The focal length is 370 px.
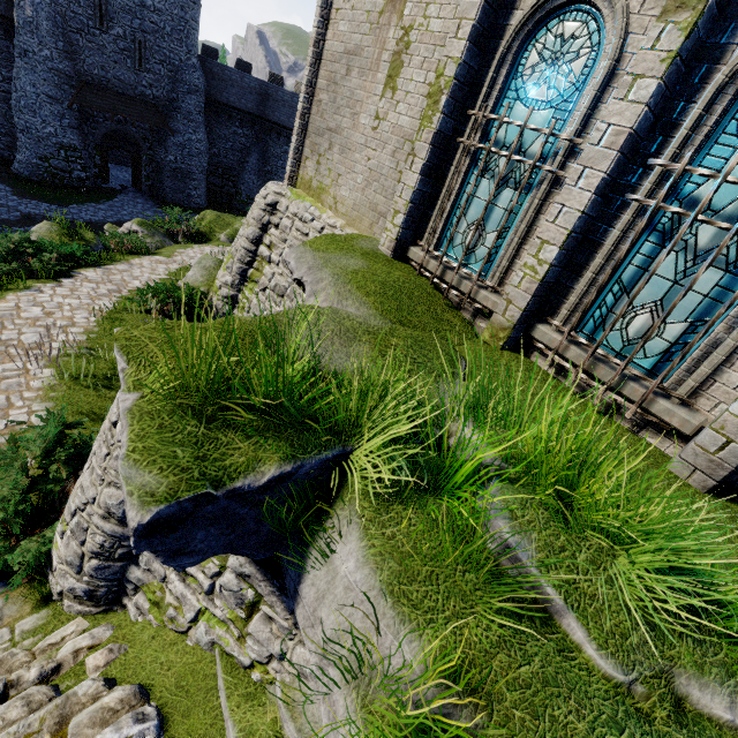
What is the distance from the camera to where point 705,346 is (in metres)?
4.43

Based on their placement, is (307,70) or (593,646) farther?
(307,70)

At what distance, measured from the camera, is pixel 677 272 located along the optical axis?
4.60m

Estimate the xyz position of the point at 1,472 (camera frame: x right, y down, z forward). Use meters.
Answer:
(-5.12, 1.44, 5.14)

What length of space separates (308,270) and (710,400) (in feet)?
19.0

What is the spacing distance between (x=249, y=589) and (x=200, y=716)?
4.27ft

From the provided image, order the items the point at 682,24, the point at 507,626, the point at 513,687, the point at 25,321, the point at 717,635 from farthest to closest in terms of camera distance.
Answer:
the point at 25,321 > the point at 682,24 > the point at 717,635 > the point at 507,626 > the point at 513,687

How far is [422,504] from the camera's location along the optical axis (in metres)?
2.88

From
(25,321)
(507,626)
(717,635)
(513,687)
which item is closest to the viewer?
(513,687)

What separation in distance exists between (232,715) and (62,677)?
2154 mm

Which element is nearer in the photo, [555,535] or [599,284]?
[555,535]

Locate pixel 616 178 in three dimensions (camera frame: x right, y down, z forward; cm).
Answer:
(323, -249, 482)

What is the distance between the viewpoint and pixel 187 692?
3.73 m

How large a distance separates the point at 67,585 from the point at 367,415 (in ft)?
15.2

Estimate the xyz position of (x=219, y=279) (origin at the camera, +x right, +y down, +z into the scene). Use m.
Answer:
(-4.68, -2.80, 11.55)

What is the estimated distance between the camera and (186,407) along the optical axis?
266 cm

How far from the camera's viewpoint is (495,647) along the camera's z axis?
221cm

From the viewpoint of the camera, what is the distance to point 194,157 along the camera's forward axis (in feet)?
98.4

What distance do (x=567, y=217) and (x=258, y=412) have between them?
4.75 meters

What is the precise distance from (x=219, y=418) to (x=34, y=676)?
4084mm

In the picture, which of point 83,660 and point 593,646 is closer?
point 593,646

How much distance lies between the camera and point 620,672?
2.26 metres

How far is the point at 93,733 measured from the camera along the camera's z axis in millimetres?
3422
